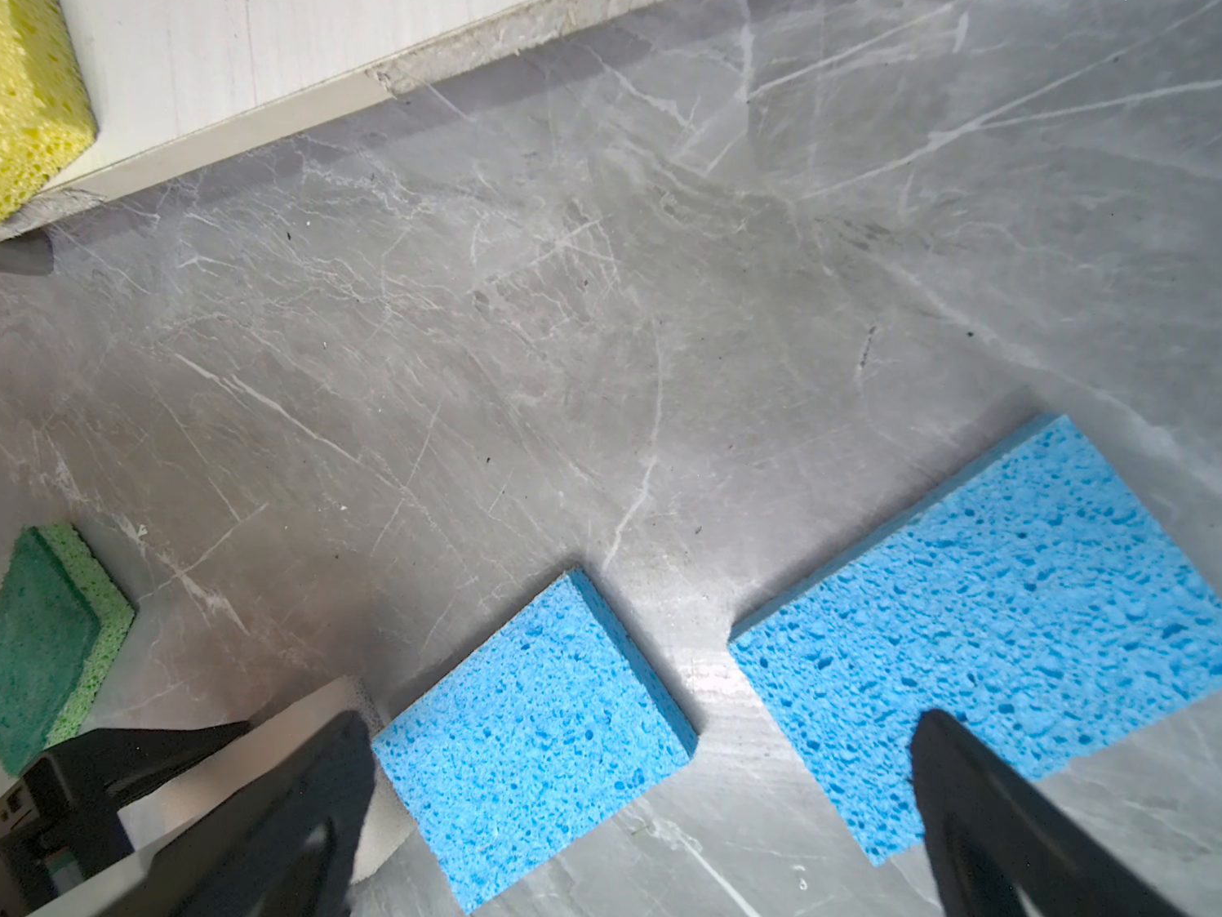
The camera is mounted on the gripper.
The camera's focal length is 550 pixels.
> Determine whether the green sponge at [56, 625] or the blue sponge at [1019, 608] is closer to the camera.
the blue sponge
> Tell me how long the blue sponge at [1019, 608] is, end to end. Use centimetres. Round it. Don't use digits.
twelve centimetres
